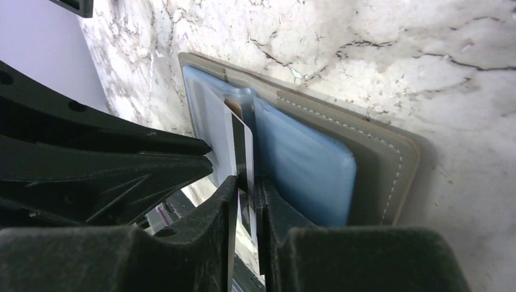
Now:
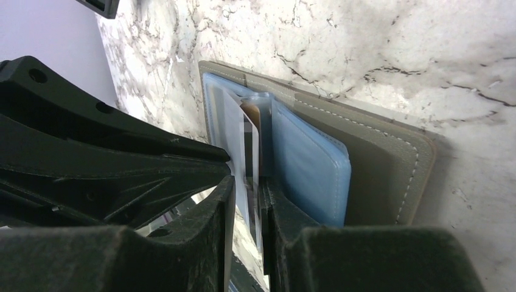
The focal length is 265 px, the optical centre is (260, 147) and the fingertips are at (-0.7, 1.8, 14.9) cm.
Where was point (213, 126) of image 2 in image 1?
[197, 120]
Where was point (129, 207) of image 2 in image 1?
[111, 207]
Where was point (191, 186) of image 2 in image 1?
[172, 182]
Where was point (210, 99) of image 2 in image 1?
[192, 93]
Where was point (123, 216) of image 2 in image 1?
[107, 218]
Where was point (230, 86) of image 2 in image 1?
[211, 81]
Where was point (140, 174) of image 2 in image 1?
[116, 173]
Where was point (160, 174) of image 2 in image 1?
[137, 171]
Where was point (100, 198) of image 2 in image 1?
[79, 200]
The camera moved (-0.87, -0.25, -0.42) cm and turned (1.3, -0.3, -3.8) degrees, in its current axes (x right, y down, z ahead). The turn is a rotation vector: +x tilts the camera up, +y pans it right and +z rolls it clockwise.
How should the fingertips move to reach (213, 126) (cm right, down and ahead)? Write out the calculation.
Match in image 1: (197, 120)
Lens distortion: small
Corrected for the turn = (197, 120) rotated by (-1.3, 0.3, 3.8) degrees = (200, 122)
Parallax in x = 200 - 213 = -13 px
Pixels from centre = 200 - 260 = -60 px
Depth = (focal length × move right - pixels from centre × move ahead) / parallax = (265 × (-0.87) - (-60) × (-0.42)) / (-13) = (-230.55 - 25.2) / (-13) = -255.75 / (-13) = 19.7 cm
Right of the camera = (x - centre x) × depth / focal length = (213 - 260) × 19.7 / 265 = -3.5 cm
Down from the camera = (y - centre y) × depth / focal length = (126 - 147) × 19.7 / 265 = -1.6 cm
Offset = (right, down, depth) - fingertips = (-3.5, -1.6, 19.7) - (-0.7, 1.8, 14.9) = (-2.8, -3.4, 4.8) cm
If I closed now, would that point be between the fingertips? no
